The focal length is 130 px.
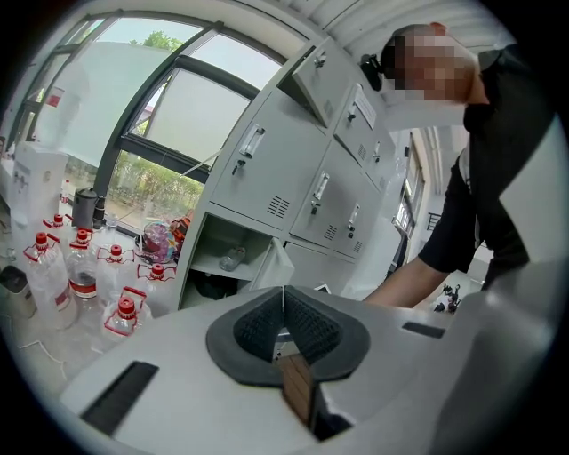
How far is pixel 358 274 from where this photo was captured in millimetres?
822

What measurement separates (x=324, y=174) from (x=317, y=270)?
0.45m

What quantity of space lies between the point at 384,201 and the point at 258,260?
0.92 metres

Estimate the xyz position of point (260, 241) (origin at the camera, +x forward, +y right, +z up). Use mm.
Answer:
(616, -107, -82)

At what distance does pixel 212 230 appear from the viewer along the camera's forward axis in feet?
2.42

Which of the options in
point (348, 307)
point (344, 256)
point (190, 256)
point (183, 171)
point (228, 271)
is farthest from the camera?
point (183, 171)

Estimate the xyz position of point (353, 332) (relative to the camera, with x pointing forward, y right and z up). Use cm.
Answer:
(4.6, 3.1, -4.9)

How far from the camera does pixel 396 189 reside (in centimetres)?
97.8

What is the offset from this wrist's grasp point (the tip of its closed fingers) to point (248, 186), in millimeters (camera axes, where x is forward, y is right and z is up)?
(285, -116, 169)

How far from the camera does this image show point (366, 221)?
0.74 m

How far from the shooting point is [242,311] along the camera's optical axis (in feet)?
0.21

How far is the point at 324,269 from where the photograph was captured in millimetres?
650

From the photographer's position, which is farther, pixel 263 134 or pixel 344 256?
pixel 344 256

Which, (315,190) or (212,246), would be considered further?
(212,246)

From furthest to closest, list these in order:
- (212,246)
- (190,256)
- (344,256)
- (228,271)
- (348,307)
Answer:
1. (344,256)
2. (212,246)
3. (228,271)
4. (190,256)
5. (348,307)

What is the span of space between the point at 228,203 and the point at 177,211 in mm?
860

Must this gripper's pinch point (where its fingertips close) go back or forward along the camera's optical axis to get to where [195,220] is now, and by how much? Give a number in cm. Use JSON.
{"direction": "forward", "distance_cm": 24.0}

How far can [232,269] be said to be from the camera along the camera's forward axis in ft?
1.66

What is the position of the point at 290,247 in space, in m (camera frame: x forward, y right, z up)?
(0.509, 0.025, -0.091)

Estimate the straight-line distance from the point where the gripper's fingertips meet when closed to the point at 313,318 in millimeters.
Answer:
41

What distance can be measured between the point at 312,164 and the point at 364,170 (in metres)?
0.36

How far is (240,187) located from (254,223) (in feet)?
0.40

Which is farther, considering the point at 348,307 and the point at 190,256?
the point at 190,256

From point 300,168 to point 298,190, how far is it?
0.08m

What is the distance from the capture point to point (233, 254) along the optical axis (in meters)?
0.58

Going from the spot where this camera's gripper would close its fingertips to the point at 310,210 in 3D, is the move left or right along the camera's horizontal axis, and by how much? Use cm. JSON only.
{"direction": "right", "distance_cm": 9.7}

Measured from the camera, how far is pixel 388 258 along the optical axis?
3.155 feet
